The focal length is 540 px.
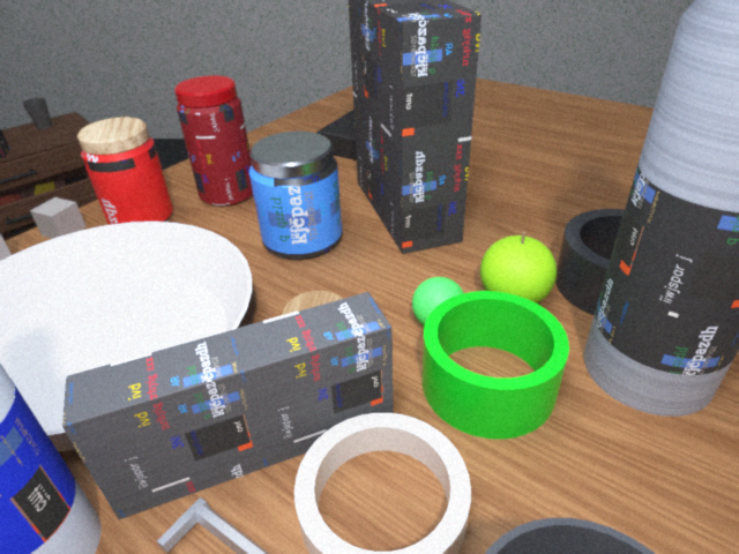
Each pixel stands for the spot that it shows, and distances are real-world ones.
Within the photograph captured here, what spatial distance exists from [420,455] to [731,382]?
0.758ft

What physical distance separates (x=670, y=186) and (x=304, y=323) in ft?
0.696

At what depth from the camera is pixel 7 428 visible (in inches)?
9.09

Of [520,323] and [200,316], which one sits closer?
[520,323]

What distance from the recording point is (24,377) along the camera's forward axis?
399 mm

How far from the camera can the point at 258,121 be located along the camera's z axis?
2.747m

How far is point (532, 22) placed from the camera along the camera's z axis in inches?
93.38

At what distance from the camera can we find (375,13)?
0.448 m

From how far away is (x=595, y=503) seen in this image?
31.0 centimetres

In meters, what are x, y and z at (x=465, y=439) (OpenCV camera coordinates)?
(0.063, 0.105, 0.348)

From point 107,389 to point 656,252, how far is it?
0.306 meters

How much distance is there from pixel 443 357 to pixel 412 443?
57mm

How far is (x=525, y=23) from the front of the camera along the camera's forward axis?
237.7 centimetres

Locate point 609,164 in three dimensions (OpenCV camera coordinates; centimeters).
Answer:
(29.4, -13.8, 65.7)

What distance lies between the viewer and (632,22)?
234.2 cm

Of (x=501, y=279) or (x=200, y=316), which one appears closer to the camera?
(x=501, y=279)

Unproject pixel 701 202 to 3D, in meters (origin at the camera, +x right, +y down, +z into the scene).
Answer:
(0.169, -0.038, 0.272)

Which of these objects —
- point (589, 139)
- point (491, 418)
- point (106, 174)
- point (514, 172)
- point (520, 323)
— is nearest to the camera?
point (491, 418)

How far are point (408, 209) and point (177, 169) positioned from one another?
14.00 inches

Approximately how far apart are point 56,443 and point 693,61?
0.408 m

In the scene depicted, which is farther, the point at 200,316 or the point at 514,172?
the point at 514,172

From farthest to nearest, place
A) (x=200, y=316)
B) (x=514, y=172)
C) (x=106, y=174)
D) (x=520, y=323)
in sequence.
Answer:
(x=514, y=172)
(x=106, y=174)
(x=200, y=316)
(x=520, y=323)

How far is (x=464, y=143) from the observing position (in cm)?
46.7
